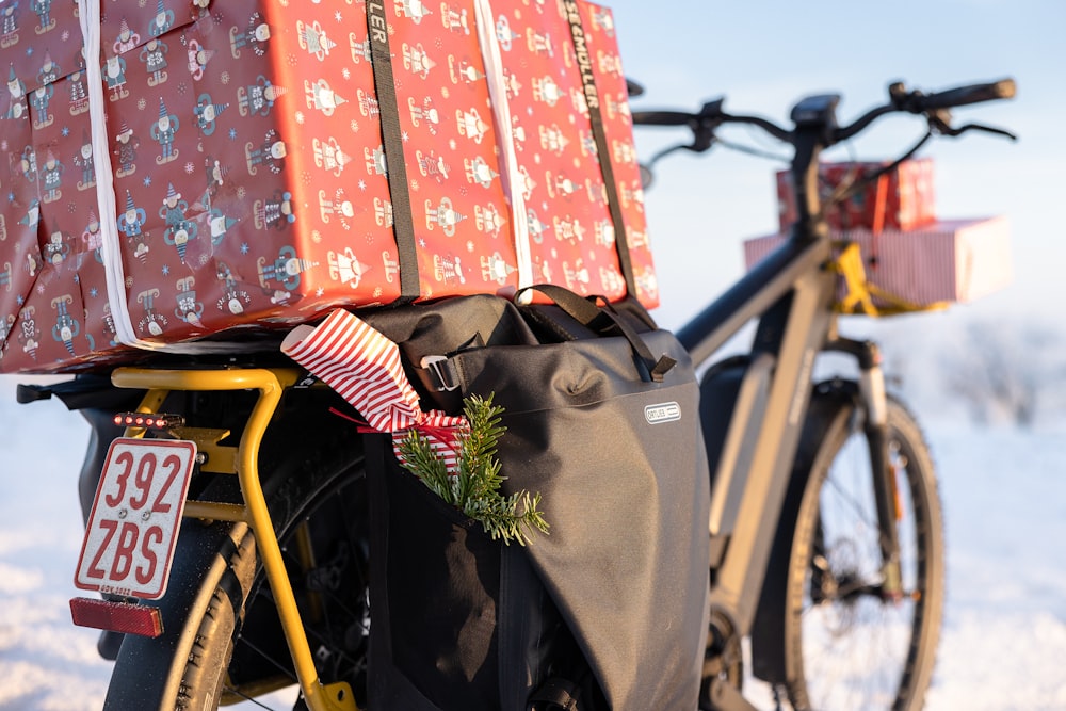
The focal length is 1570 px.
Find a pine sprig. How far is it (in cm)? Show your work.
Location: (477, 475)
Edge pixels: (414, 430), (531, 540)
Span in pixels = sqrt((531 - 414)**2 + (540 - 430)**2) = 161 px
Actual span ~ 14.6 cm
Depth = focal length * actual span / span in pixels = 1570 * 14.6 / 161 = 142.4 cm
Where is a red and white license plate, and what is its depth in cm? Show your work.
Location: (136, 517)
Edge pixels: (113, 594), (160, 440)
Span in pixels = sqrt((160 - 113)**2 + (594 - 440)**2) = 161 px
Actual span ~ 14.4 cm
Depth = focal length * actual span / span in pixels = 1570 * 14.4 / 161 = 140.4 cm
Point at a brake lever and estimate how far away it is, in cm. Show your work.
Location: (952, 131)
Edge pixels: (929, 120), (1017, 136)
Span in pixels = sqrt((1017 - 929)**2 + (136 - 120)**2) = 89 px
Actual span ~ 11.4 cm
Depth = focal length * actual span / span in pixels = 1570 * 11.4 / 89 = 201.1 cm
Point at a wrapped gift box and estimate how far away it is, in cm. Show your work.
Location: (923, 260)
Edge pixels: (744, 256), (1011, 262)
Span in pixels = sqrt((1011 - 744)**2 + (262 - 256)**2) = 267 px
Actual span ~ 36.2 cm
Depth = focal length * actual span / span in pixels = 1570 * 36.2 / 267 = 212.9 cm
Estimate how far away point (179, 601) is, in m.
1.419
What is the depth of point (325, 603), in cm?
164.0
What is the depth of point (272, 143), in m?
1.344
